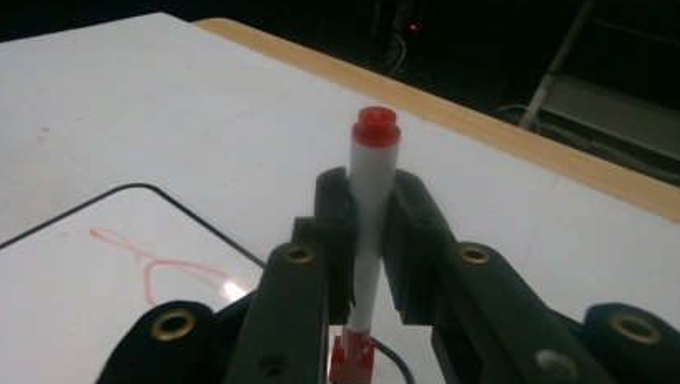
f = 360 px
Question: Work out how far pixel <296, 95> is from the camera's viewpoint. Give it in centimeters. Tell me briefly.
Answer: The photo places pixel <296, 95> at a depth of 34.3cm.

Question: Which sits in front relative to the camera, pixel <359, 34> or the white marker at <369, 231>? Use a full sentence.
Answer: In the comparison between pixel <359, 34> and the white marker at <369, 231>, the closer to the camera is the white marker at <369, 231>.

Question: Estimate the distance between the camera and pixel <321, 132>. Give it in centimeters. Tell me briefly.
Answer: In this image, the depth of pixel <321, 132> is roughly 30.0cm.

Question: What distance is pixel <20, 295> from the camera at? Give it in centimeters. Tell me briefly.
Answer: Measured from the camera, pixel <20, 295> is 16.2cm away.

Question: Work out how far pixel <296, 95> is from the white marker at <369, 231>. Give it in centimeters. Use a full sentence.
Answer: Going straight from pixel <296, 95> to the white marker at <369, 231> covers 27.4cm.

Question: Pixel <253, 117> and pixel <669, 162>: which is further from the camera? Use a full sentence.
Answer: Between pixel <669, 162> and pixel <253, 117>, the one that lies farther from the camera is pixel <669, 162>.

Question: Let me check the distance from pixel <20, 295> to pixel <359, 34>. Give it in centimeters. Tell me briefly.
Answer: The 3D distance between pixel <20, 295> and pixel <359, 34> comes to 141.5cm.

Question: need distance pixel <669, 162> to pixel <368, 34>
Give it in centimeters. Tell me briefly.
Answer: The distance of pixel <669, 162> from pixel <368, 34> is about 114.0cm.

